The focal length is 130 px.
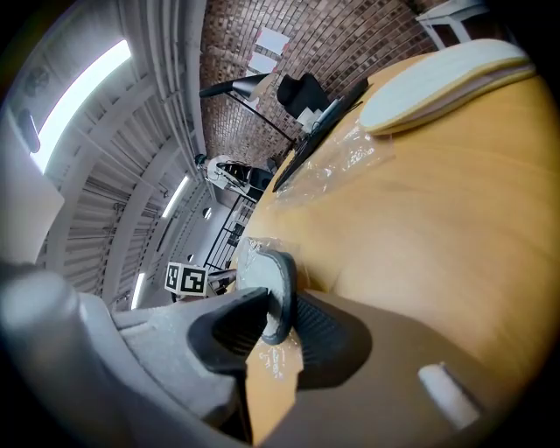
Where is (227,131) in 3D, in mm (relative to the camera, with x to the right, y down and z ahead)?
(-1084, -1828, 2197)

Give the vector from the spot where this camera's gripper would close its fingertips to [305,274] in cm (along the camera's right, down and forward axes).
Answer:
(3.7, 1.0, 4.9)

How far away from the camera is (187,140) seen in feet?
7.63

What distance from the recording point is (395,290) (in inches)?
2.68

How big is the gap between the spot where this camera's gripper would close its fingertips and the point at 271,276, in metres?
0.009

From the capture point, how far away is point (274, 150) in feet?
7.44

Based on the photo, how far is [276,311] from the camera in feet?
0.31

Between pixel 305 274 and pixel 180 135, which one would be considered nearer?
pixel 305 274

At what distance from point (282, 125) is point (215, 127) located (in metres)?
1.51

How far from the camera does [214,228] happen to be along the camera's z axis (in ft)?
15.54

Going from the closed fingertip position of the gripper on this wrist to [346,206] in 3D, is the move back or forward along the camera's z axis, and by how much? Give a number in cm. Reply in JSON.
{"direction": "forward", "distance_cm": 4.4}

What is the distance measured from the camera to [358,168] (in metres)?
0.16

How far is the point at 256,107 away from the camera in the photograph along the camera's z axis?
4.928 feet

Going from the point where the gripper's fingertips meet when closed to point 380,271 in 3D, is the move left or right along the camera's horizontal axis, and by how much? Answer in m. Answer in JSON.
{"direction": "right", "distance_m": 0.083}

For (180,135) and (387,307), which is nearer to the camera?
(387,307)

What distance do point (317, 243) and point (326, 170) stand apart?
0.483ft

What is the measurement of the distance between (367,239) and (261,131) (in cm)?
245.1

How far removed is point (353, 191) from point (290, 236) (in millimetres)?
132

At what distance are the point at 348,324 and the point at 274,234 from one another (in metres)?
0.27

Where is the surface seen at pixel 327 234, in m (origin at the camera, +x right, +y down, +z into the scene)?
(0.057, 0.013, 0.158)

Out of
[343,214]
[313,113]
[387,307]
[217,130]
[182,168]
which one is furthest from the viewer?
[182,168]

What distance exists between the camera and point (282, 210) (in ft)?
1.13

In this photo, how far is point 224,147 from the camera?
2.74 metres

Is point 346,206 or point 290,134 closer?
point 346,206

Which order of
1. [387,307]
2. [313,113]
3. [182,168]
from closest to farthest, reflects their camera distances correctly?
[387,307], [313,113], [182,168]

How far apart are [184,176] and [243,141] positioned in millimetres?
2984

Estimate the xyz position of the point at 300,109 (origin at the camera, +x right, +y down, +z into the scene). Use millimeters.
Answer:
(186, -1117, 1048)
